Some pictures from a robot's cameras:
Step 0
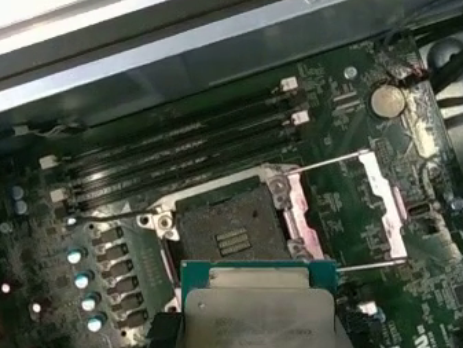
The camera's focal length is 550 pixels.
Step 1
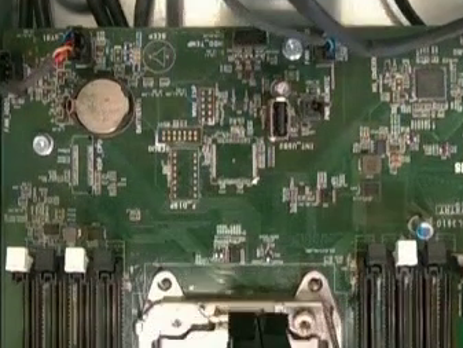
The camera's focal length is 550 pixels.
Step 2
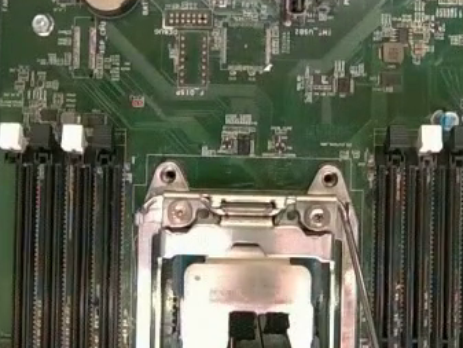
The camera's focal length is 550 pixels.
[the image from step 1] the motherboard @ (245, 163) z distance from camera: 20 centimeters.
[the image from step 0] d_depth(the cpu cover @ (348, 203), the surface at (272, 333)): 17 centimeters.
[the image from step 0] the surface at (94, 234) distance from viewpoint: 33 centimeters.
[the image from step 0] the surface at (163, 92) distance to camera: 30 centimeters.
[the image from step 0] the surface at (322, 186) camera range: 33 centimeters.
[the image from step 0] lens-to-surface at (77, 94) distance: 26 centimeters.
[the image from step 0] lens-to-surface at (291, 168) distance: 33 centimeters.
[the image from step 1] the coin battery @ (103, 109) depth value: 20 centimeters.
